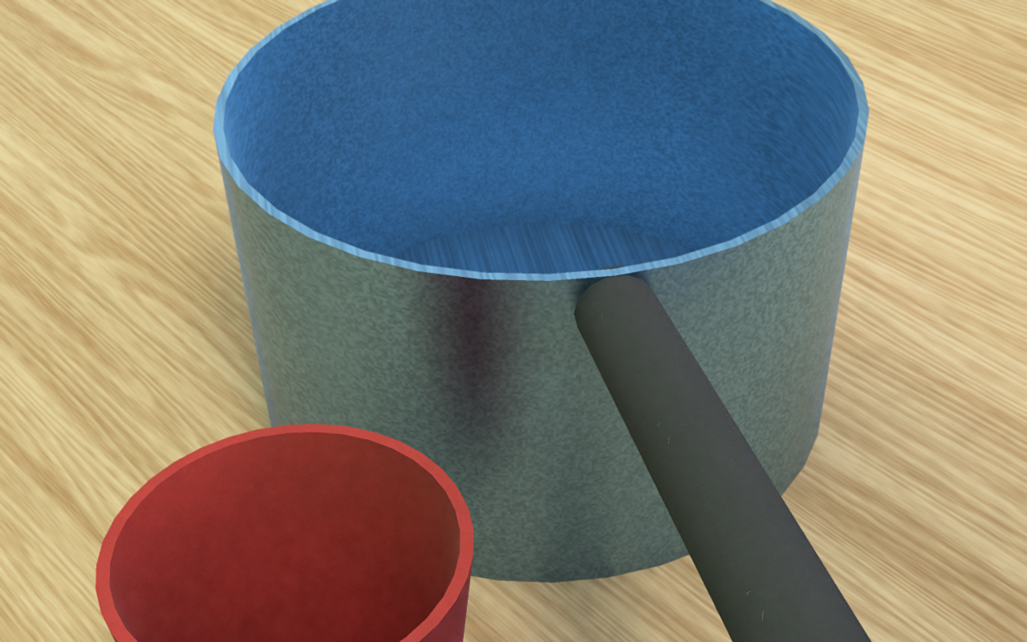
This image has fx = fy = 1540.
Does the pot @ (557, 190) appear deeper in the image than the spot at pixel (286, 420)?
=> Yes.
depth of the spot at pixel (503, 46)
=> 572 mm.
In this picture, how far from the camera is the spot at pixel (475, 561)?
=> 467 mm.
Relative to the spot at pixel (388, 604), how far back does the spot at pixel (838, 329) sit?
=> 171 mm.
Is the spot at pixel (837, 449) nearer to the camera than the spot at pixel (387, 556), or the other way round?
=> The spot at pixel (387, 556).
